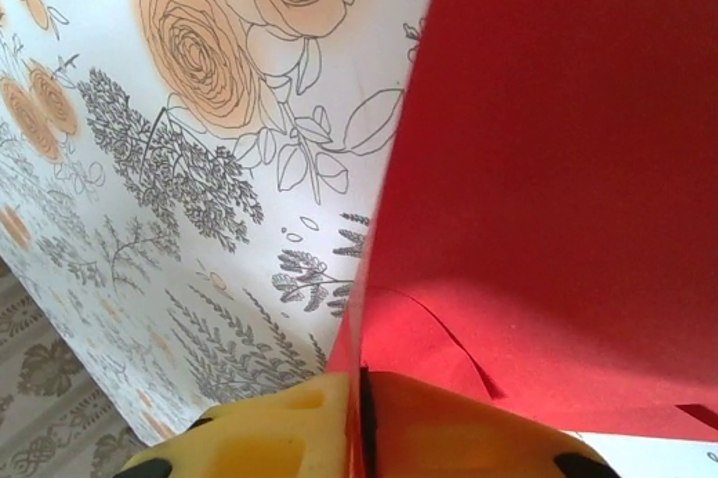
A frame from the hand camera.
(1) In the left-right direction, how far is the red paper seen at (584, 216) from the fingers?
Solution: For the red paper: 0.032 metres to the right.
